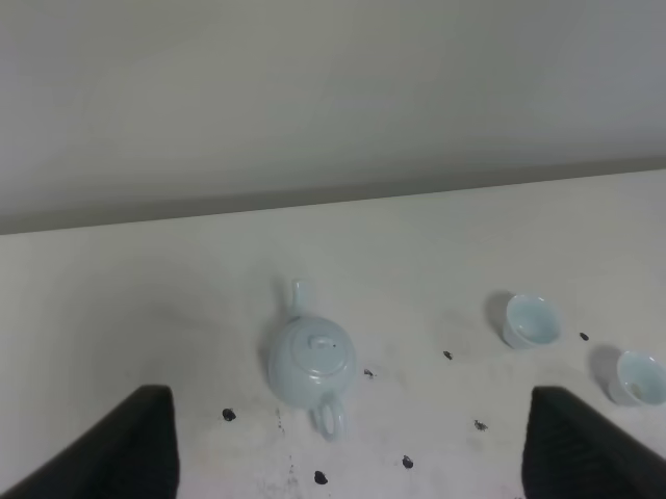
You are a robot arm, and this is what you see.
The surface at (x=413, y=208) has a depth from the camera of twenty-eight inches.
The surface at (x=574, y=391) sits twenty-four inches from the camera.
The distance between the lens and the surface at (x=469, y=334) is twenty-five inches.
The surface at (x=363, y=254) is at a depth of twenty-six inches.
